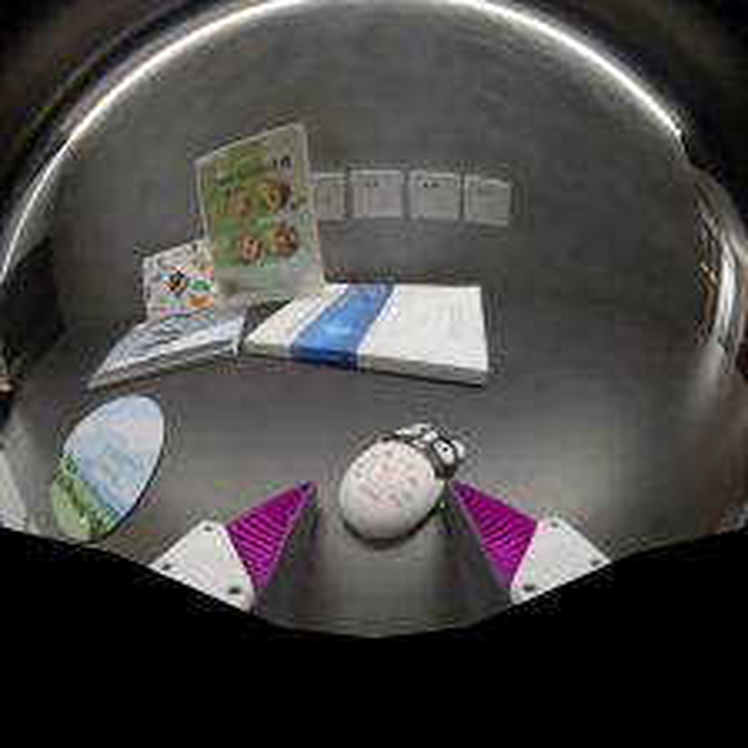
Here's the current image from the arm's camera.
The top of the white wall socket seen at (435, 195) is 23.6cm above the table.
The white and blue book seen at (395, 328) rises 3.4cm from the table.
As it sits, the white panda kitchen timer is 5.2cm tall.
